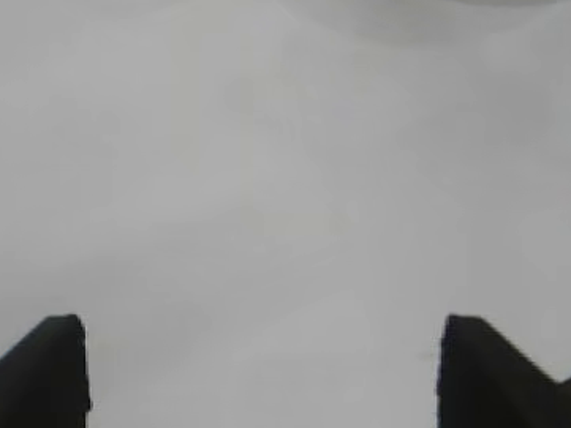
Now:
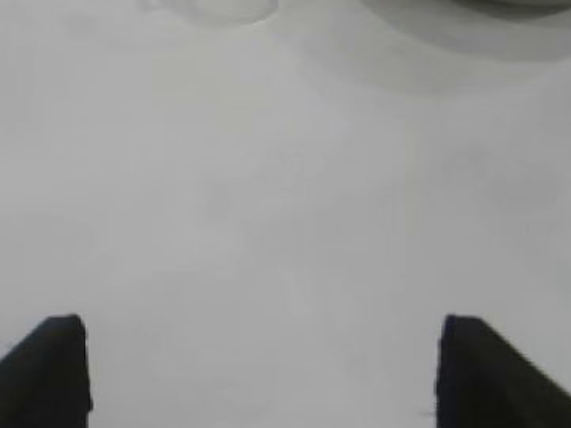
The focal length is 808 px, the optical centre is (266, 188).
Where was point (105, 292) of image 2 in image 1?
[114, 257]
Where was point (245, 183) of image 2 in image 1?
[244, 144]
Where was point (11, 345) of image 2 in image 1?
[29, 311]
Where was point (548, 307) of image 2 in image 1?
[537, 253]
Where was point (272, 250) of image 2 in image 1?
[272, 209]
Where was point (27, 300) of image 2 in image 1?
[41, 268]
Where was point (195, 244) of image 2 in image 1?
[198, 206]
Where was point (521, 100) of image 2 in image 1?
[511, 47]
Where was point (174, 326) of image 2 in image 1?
[182, 287]
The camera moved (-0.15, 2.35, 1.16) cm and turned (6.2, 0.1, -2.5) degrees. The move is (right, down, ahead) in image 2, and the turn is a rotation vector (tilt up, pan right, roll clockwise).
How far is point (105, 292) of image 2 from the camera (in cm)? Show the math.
Match in image 1: (114, 257)
Lens distortion: small
Corrected for the turn = (114, 257) rotated by (-6.2, -0.1, 2.5) degrees = (105, 339)
Parallax in y = 339 − 292 = 47 px
Pixels from centre = 339 − 188 = 151 px
Depth = (focal length × move down − pixels from centre × move ahead) ÷ parallax = (808 × 2.35 − 151 × 1.16) ÷ 47 = (1898.8 − 175.16) ÷ 47 = 1723.64 ÷ 47 = 36.7 cm
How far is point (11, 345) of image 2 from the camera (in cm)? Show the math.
Match in image 1: (29, 311)
Lens distortion: small
Corrected for the turn = (29, 311) rotated by (-6.2, -0.1, 2.5) degrees = (15, 392)
Parallax in y = 392 − 345 = 47 px
Pixels from centre = 392 − 188 = 204 px
Depth = (focal length × move down − pixels from centre × move ahead) ÷ parallax = (808 × 2.35 − 204 × 1.16) ÷ 47 = (1898.8 − 236.64) ÷ 47 = 1662.16 ÷ 47 = 35.4 cm
